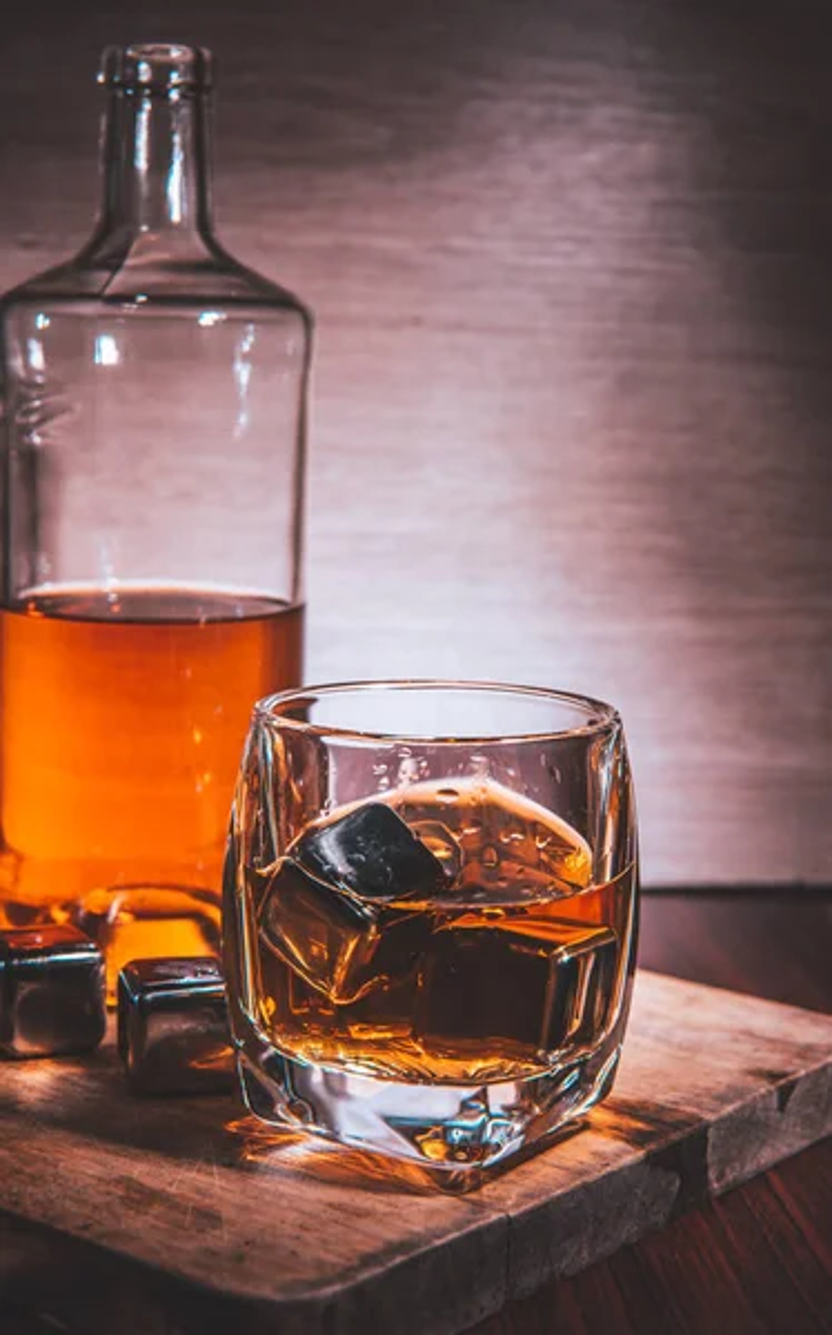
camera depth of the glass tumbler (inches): 21.9
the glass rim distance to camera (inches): 22.3
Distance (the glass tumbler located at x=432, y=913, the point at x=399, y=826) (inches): 0.9
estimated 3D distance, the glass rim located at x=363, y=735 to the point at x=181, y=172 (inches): 8.2
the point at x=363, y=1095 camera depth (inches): 22.1
